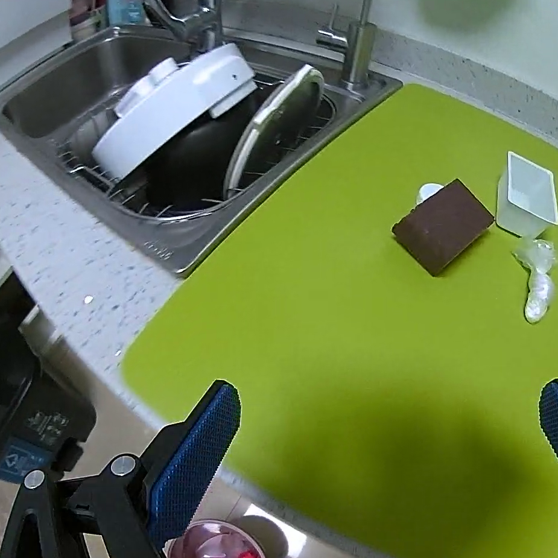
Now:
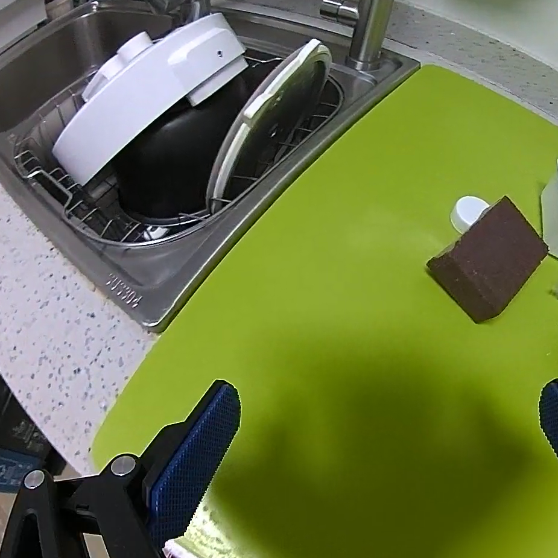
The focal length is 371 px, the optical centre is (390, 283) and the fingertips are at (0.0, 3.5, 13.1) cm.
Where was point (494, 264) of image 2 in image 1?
[445, 226]
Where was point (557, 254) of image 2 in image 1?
[507, 227]
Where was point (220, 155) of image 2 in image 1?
[234, 155]
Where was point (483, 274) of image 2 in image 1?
[434, 233]
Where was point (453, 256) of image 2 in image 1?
[409, 219]
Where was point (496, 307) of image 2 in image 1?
[445, 259]
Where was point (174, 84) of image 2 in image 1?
[198, 101]
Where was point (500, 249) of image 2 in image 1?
[450, 216]
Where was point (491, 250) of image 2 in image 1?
[443, 216]
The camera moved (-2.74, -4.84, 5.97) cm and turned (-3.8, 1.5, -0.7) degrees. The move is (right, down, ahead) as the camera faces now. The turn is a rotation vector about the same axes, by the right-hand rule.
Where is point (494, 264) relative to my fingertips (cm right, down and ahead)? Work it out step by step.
In image 1: (445, 226)
Lens distortion: small
Corrected for the turn = (445, 226) rotated by (3.8, -1.5, 0.7) degrees = (437, 201)
Shift in y = 201 - 264 = -63 px
Pixels from centre = 201 - 283 = -82 px
Depth = (focal length * move down - pixels from centre * move ahead) / shift = (371 * (-4.84) - (-82) * 5.97) / (-63) = (-1795.64 - (-489.54)) / (-63) = -1306.1 / (-63) = 20.7 cm
Right of the camera ≈ 6.0 cm
Down from the camera ≈ -1.1 cm
Offset = (right, down, depth) - fingertips = (6.0, -1.1, 20.7) - (0.0, 3.5, 13.1) = (6.0, -4.6, 7.6) cm
Is that point where the fingertips would close? no
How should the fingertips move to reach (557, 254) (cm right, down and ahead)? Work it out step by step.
In image 1: (507, 227)
Lens distortion: too large to triangulate
Estimated depth ≈ 26.1 cm
Right of the camera ≈ 12.7 cm
Down from the camera ≈ -2.1 cm
Offset = (right, down, depth) - fingertips = (12.7, -2.1, 26.1) - (0.0, 3.5, 13.1) = (12.7, -5.6, 13.0) cm
Is that point where the fingertips would close? no
